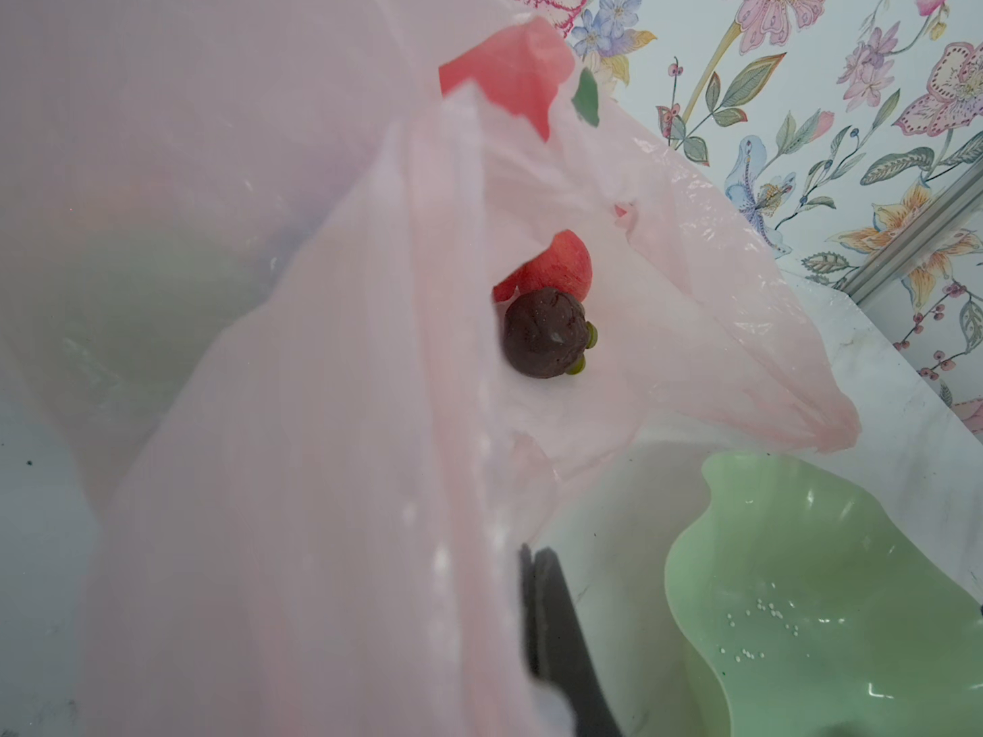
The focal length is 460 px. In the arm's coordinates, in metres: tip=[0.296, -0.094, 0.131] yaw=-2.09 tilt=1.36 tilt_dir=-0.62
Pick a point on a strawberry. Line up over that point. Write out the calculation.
Strawberry: at (555, 271)
Where the gripper would land: (389, 721)
Gap right in the picture ≈ 0.051 m
Gap up in the picture ≈ 0.225 m
Picture right, in the arm's axes = (cos(yaw), sin(yaw)) = (cos(-2.09), sin(-2.09)) = (-0.496, -0.868)
Picture up, in the arm's axes = (-sin(yaw), cos(yaw)) = (0.868, -0.496)
Move = gap right × picture right + gap up × picture up = 0.051 × (-0.496, -0.868) + 0.225 × (0.868, -0.496) = (0.170, -0.156) m
Target = tip + move = (0.296, -0.094) + (0.170, -0.156) = (0.466, -0.250) m
Distance to move = √(0.170² + (-0.156)²) = 0.231 m
Lined up before moving (within 0.02 m)? 0.231 ≥ 0.02, so no
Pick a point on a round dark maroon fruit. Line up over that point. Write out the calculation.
Round dark maroon fruit: at (547, 333)
Where the gripper would land: (389, 721)
Gap right in the picture ≈ 0.048 m
Gap up in the picture ≈ 0.175 m
Picture right, in the arm's axes = (cos(yaw), sin(yaw)) = (cos(-2.09), sin(-2.09)) = (-0.496, -0.868)
Picture up, in the arm's axes = (-sin(yaw), cos(yaw)) = (0.868, -0.496)
Move = gap right × picture right + gap up × picture up = 0.048 × (-0.496, -0.868) + 0.175 × (0.868, -0.496) = (0.128, -0.128) m
Target = tip + move = (0.296, -0.094) + (0.128, -0.128) = (0.424, -0.222) m
Distance to move = √(0.128² + (-0.128)²) = 0.181 m
Lined up before moving (within 0.02 m)? 0.181 ≥ 0.02, so no
